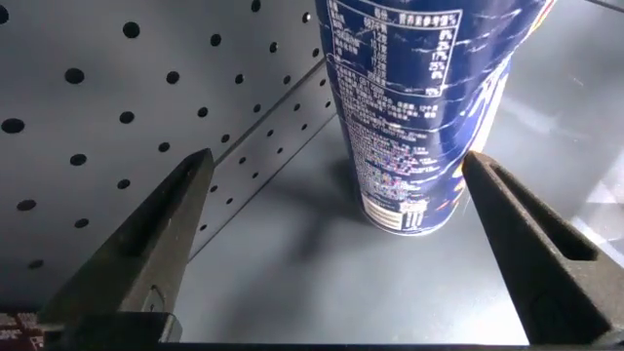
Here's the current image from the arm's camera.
Prompt: Can you tell how far the spot at 454,249 is from the camera, in meters?
Response: approximately 0.191 meters

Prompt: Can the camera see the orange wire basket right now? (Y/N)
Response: N

Prompt: What's the camera depth reading for the spot at 203,331, in meters?
Response: approximately 0.199 meters

Prompt: checking depth order, the spot at 238,246 or the can near 409,107 nearer the camera?
Response: the can near 409,107

